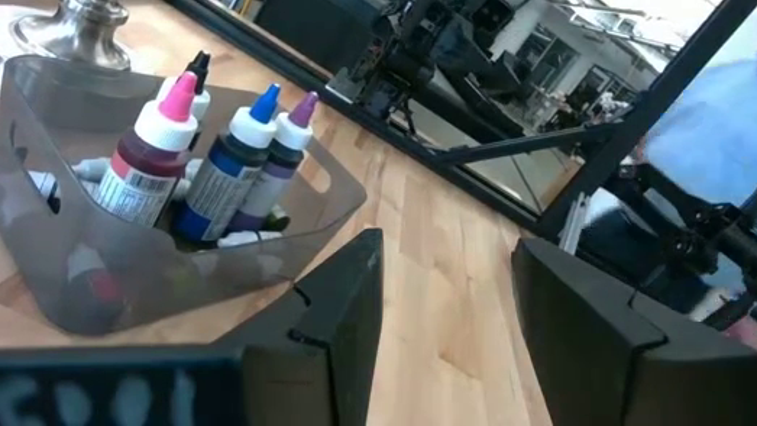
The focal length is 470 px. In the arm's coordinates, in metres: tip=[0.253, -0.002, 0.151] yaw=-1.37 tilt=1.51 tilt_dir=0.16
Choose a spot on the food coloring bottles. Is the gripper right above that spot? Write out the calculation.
Food coloring bottles: pixel (225, 165)
Going straight down, the gripper lands: below the picture
Offset right in the picture: about -0.071 m
Offset up in the picture: about 0.143 m
Picture right, in the arm's axes = (cos(yaw), sin(yaw)) = (cos(-1.37), sin(-1.37)) = (0.199, -0.980)
Picture up, in the arm's axes = (-sin(yaw), cos(yaw)) = (0.980, 0.199)
Move = offset right * picture right + offset up * picture up = -0.071 * (0.199, -0.980) + 0.143 * (0.980, 0.199) = (0.126, 0.098) m
New position = tip + move = (0.253, -0.002) + (0.126, 0.098) = (0.379, 0.096) m
Length of the move = sqrt(0.126^2 + 0.098^2) = 0.160 m
Lined up (within 0.02 m)? 0.160 >= 0.02, so no
